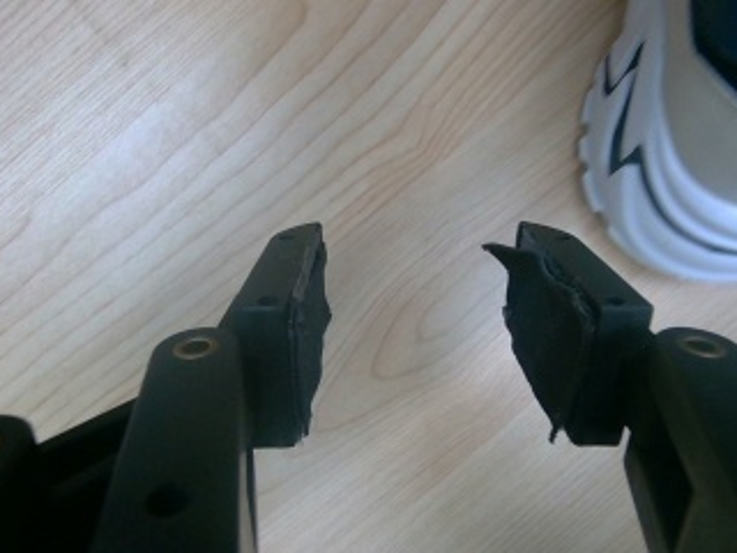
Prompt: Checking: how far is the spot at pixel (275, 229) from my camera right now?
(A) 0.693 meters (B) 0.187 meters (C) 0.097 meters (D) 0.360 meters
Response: B

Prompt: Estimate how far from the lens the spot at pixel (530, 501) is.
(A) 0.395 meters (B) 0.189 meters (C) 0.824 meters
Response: B

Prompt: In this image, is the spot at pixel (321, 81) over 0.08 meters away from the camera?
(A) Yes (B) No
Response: A

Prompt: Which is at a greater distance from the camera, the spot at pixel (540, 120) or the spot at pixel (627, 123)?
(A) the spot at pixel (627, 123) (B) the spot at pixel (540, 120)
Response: B

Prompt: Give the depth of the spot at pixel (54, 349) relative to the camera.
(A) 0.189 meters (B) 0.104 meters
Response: A

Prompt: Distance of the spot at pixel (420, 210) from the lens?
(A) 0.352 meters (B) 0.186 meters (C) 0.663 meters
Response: B

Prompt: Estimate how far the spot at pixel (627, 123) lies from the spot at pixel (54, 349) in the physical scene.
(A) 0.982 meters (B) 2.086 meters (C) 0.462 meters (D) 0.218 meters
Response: D

